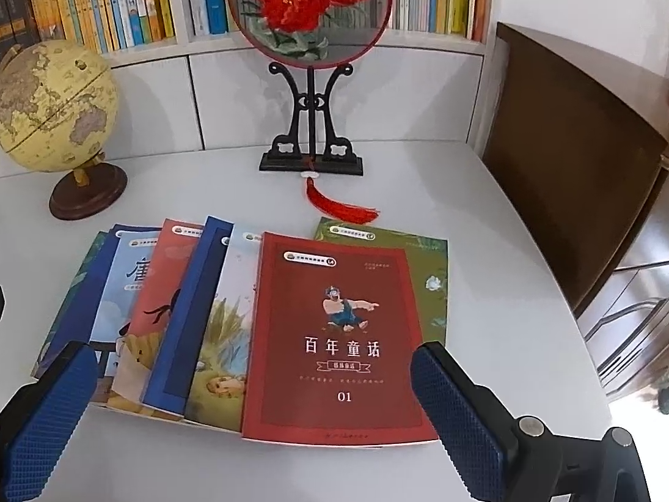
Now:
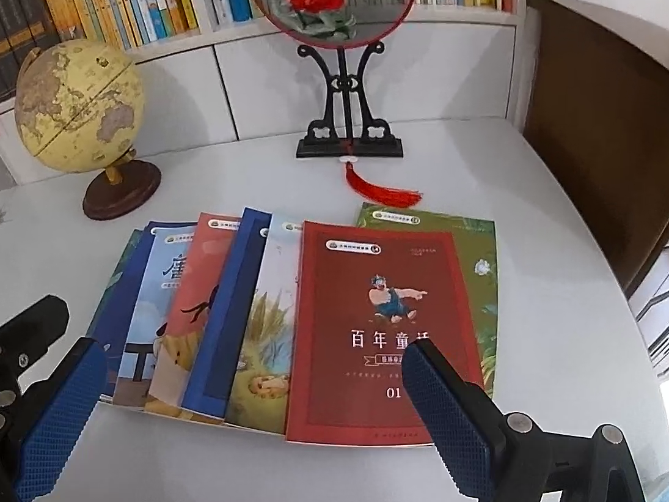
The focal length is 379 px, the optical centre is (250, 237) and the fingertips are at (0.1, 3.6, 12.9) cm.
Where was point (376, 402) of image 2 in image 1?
[327, 405]
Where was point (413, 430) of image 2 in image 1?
[363, 432]
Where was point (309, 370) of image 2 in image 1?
[264, 372]
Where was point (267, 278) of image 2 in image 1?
[227, 284]
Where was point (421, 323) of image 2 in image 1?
[372, 333]
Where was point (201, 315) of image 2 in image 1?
[163, 317]
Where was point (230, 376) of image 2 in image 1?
[189, 376]
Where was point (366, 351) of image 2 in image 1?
[318, 357]
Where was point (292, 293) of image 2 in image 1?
[250, 300]
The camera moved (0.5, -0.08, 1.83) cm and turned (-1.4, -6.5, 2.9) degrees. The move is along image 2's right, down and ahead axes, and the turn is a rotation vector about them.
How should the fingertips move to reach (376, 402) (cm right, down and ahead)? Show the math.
Match in image 1: (327, 405)
Lens distortion: too large to triangulate
Depth by eye ≈ 27.0 cm
Right of the camera ≈ 10.1 cm
Down from the camera ≈ 13.2 cm
Offset = (right, down, depth) − fingertips = (10.1, 13.2, 27.0) − (0.1, 3.6, 12.9) = (10.0, 9.6, 14.1) cm
Between the fingers? no
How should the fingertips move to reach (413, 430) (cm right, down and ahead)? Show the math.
Match in image 1: (363, 432)
Lens distortion: too large to triangulate
Depth by eye ≈ 24.9 cm
Right of the camera ≈ 12.8 cm
Down from the camera ≈ 15.1 cm
Offset = (right, down, depth) − fingertips = (12.8, 15.1, 24.9) − (0.1, 3.6, 12.9) = (12.7, 11.5, 12.0) cm
Between the fingers? no
